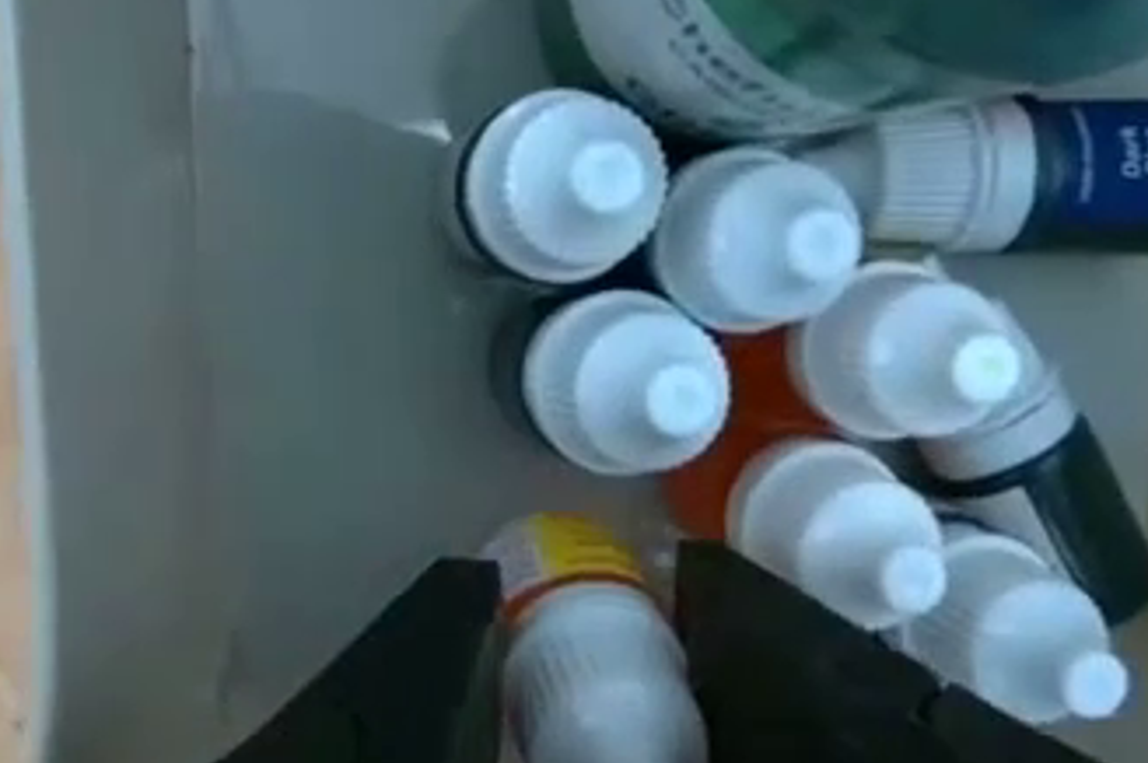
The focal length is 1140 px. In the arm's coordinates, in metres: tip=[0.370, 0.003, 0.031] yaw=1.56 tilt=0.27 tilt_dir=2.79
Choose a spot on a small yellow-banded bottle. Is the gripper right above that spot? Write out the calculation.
Small yellow-banded bottle: at (600, 673)
Going straight down, the gripper lands at: (586, 583)
Offset right in the image ≈ -0.003 m
Offset up in the image ≈ -0.001 m
Image right, in the arm's axes = (cos(yaw), sin(yaw)) = (cos(1.56), sin(1.56)) = (0.011, 1.000)
Image up, in the arm's axes = (-sin(yaw), cos(yaw)) = (-1.000, 0.011)
Move = offset right × image right + offset up × image up = -0.003 × (0.011, 1.000) + (-0.001) × (-1.000, 0.011) = (0.001, -0.003) m
Goal = tip + move = (0.370, 0.003) + (0.001, -0.003) = (0.371, 0.000) m
Length of the move = √(0.001² + (-0.003)²) = 0.003 m
Lined up (within 0.02 m)? 0.003 < 0.02, so yes
